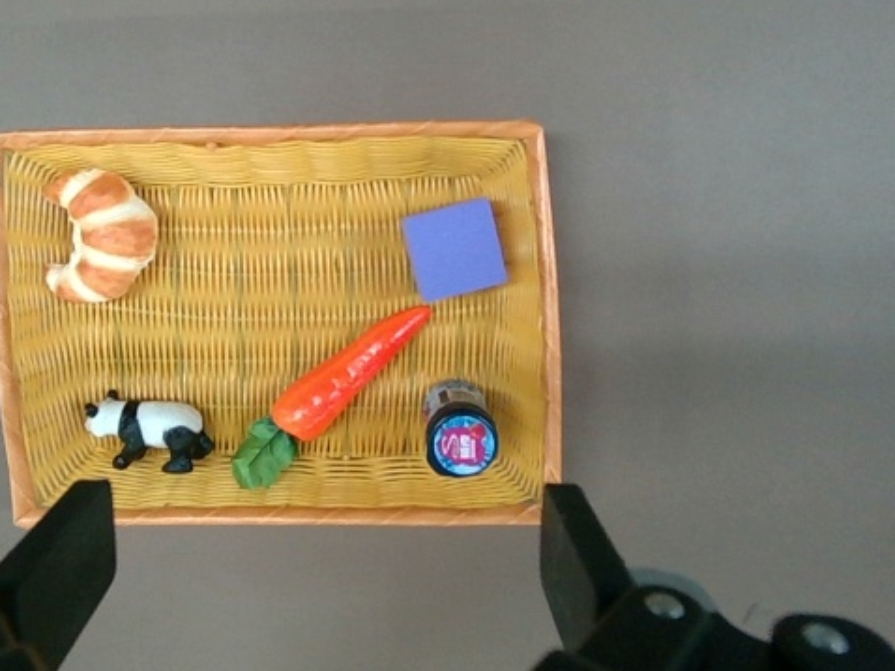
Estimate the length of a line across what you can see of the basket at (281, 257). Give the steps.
Physical span ≈ 27.9 cm
Opposite edges: (268, 127), (276, 521)
Span in pixels = √((276 − 268)² + (521 − 127)²) = 394 px
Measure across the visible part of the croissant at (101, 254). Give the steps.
Physical span ≈ 9.5 cm
Opposite edges: (100, 171), (103, 300)
Span in pixels = √((103 − 100)² + (300 − 171)²) = 129 px
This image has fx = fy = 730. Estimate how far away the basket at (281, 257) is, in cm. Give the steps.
Depth = focal length × physical span ÷ span in pixels = 730 × 27.9 ÷ 394 = 51.7 cm
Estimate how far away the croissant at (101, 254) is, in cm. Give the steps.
Depth = focal length × physical span ÷ span in pixels = 730 × 9.5 ÷ 129 = 53.8 cm
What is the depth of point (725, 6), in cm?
55.3
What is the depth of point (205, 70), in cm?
56.5
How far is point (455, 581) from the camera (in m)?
0.58
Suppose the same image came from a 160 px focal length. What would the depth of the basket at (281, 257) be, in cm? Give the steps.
Depth = focal length × physical span ÷ span in pixels = 160 × 27.9 ÷ 394 = 11.3 cm
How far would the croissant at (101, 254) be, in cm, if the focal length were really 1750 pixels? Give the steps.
Depth = focal length × physical span ÷ span in pixels = 1750 × 9.5 ÷ 129 = 128.9 cm
